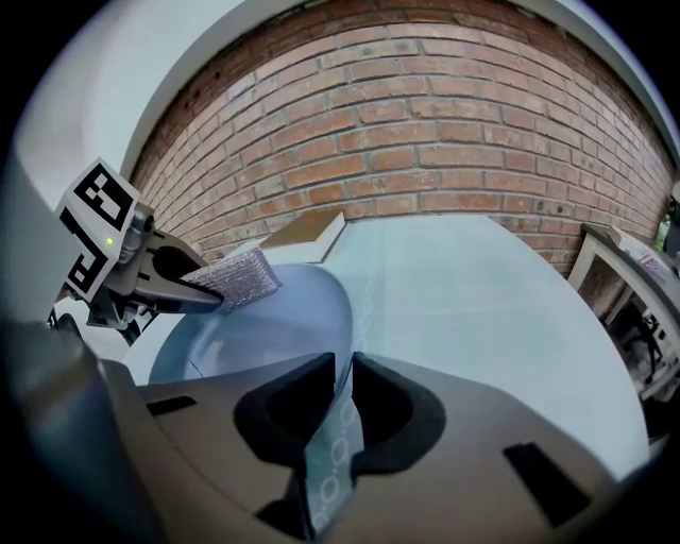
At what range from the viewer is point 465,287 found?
0.17 m

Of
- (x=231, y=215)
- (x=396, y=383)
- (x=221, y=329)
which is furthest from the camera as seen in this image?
(x=231, y=215)

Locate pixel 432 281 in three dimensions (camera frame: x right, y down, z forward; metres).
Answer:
(0.117, 0.011, 0.189)

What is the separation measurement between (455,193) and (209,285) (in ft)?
1.79

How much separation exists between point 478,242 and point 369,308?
24.5 centimetres

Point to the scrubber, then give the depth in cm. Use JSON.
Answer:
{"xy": [231, 282], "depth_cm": 16.8}

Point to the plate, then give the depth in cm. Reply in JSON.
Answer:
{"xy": [266, 328], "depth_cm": 16.6}

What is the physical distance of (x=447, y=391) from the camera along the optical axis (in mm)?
100

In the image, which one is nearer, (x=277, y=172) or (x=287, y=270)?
(x=287, y=270)

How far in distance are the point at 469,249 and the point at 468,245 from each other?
0.044 feet

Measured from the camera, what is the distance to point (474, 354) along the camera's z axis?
0.338 ft

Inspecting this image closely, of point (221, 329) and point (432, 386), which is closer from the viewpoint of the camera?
point (432, 386)

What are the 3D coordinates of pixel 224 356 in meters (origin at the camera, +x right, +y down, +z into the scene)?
(-0.134, 0.096, 0.148)

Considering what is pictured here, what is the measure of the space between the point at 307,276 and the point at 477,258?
0.25 meters

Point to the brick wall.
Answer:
(425, 128)

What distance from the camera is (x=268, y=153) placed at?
39.1cm

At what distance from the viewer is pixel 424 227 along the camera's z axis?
334mm

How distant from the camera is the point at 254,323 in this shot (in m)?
0.18

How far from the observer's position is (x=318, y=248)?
280 millimetres

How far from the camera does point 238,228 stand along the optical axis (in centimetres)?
56.8
